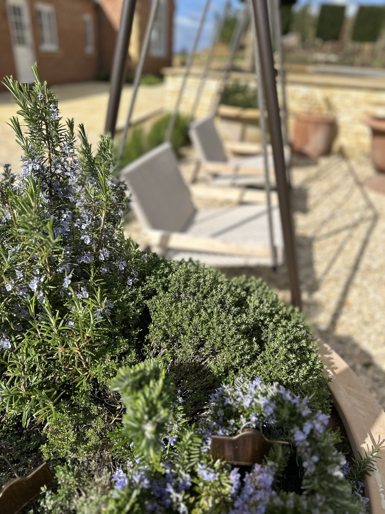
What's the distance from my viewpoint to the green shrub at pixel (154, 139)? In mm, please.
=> 4519 millimetres
